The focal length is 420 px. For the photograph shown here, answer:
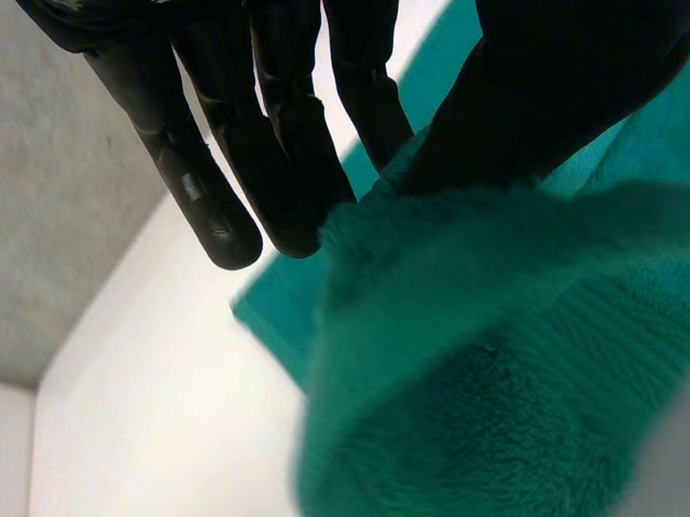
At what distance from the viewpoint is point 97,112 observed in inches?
21.70

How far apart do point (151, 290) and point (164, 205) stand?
0.185 m

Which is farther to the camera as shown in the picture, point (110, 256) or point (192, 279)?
point (110, 256)

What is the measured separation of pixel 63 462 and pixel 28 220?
0.318m

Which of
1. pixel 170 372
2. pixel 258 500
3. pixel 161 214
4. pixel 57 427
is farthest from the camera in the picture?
pixel 161 214

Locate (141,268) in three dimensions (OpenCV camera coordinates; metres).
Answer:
(-0.254, 0.008, 0.525)

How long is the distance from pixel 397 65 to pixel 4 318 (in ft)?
1.933

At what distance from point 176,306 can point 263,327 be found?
0.155m

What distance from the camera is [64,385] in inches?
20.11

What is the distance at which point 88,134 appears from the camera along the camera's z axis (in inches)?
21.77

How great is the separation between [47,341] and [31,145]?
26.9 centimetres

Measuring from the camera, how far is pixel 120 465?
32.1 centimetres

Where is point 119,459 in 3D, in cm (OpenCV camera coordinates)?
(-17.6, 15.3, 32.5)

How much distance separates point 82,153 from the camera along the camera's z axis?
0.555 meters

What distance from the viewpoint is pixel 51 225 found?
0.559 m

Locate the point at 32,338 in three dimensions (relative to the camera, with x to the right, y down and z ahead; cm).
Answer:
(-43.5, 10.7, 58.3)

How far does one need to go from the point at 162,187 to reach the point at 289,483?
0.528m

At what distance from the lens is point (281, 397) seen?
0.237 metres

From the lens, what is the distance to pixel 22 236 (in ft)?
1.786

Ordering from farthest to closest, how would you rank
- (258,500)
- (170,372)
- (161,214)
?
(161,214) > (170,372) > (258,500)

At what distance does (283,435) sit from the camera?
8.72 inches

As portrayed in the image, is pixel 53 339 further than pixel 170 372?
Yes

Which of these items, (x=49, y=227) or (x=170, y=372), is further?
(x=49, y=227)
